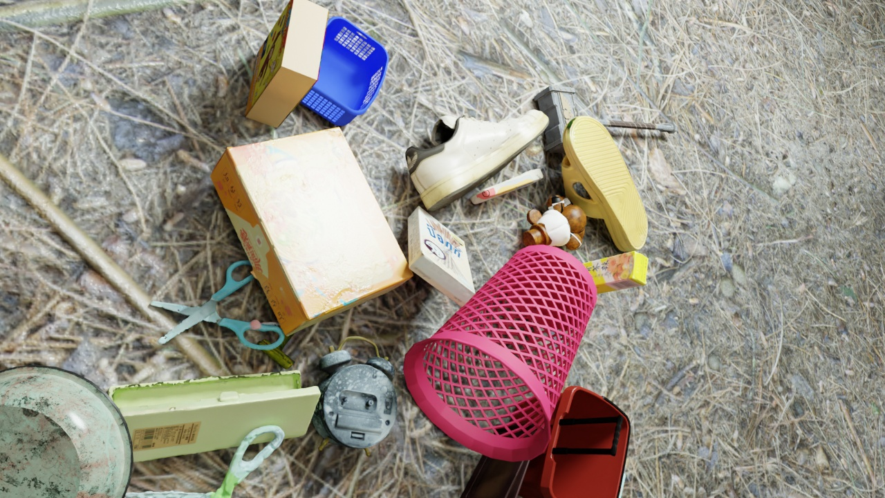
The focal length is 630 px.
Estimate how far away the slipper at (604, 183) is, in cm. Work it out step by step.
Edge pixels: (569, 121), (629, 251)
Physical span across the line of sight ≈ 22.3 cm
Apparent span = sqrt((629 - 569)^2 + (251 - 121)^2) = 143 px
Depth = focal length * physical span / apparent span = 630 * 22.3 / 143 = 98.2 cm
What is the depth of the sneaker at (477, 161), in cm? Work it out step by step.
Edge pixels: (419, 197), (545, 113)
Physical span across the line of sight ≈ 20.6 cm
Apparent span = sqrt((545 - 419)^2 + (197 - 113)^2) = 151 px
Depth = focal length * physical span / apparent span = 630 * 20.6 / 151 = 85.9 cm
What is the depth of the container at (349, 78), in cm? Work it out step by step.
Edge pixels: (361, 30), (330, 122)
Physical span across the line of sight ≈ 12.1 cm
Apparent span = sqrt((361 - 330)^2 + (122 - 30)^2) = 97 px
Depth = focal length * physical span / apparent span = 630 * 12.1 / 97 = 78.6 cm
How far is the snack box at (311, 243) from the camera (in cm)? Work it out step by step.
Edge pixels: (270, 139), (345, 310)
Physical span across the line of sight ≈ 20.6 cm
Apparent span = sqrt((345 - 270)^2 + (310 - 139)^2) = 187 px
Depth = focal length * physical span / apparent span = 630 * 20.6 / 187 = 69.4 cm
